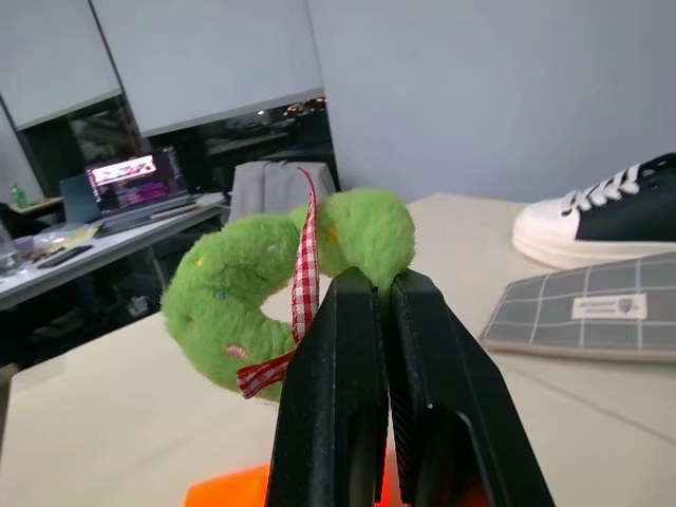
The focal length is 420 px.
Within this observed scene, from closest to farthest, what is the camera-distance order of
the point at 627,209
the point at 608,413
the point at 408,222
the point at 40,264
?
the point at 408,222 → the point at 608,413 → the point at 627,209 → the point at 40,264

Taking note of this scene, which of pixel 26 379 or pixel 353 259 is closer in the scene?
pixel 353 259

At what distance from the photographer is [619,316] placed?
336mm

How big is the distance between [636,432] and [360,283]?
288mm

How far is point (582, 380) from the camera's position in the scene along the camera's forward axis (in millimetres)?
323

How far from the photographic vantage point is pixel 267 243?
0.365 feet

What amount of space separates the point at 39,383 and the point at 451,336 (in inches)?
23.36

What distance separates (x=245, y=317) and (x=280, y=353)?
13 mm

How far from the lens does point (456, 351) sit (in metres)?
0.067

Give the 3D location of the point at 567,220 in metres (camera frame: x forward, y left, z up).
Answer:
(0.482, -0.269, 0.037)

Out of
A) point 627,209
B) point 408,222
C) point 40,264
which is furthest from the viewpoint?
point 40,264

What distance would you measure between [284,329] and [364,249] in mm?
28

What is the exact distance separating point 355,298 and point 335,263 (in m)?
0.025

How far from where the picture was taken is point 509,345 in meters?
0.365

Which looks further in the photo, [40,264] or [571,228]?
[40,264]

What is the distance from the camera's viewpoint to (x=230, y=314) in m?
0.102

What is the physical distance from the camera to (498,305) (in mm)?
445

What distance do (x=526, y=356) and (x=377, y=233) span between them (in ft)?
1.072

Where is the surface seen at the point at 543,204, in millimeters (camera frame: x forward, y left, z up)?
(531, -265, 61)

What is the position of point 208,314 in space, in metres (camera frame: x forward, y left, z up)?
(0.102, 0.031, -0.015)

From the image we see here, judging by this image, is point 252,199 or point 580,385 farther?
point 252,199

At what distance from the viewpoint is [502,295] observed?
17.59 inches

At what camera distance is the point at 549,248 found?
49.4cm
